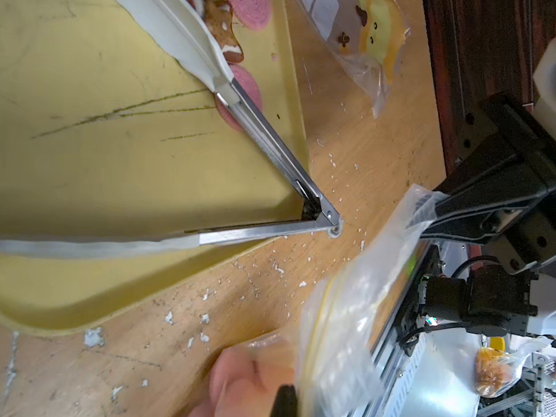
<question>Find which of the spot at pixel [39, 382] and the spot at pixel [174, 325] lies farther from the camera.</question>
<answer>the spot at pixel [174, 325]</answer>
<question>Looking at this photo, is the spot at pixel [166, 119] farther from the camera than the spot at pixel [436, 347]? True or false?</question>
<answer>false</answer>
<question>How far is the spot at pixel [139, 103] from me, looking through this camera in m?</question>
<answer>0.183 meters</answer>
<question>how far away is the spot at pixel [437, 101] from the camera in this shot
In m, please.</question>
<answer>0.631 meters</answer>
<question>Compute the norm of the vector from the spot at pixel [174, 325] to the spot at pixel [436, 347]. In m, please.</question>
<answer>0.545 meters</answer>
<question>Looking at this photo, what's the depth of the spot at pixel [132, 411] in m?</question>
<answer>0.173 meters</answer>
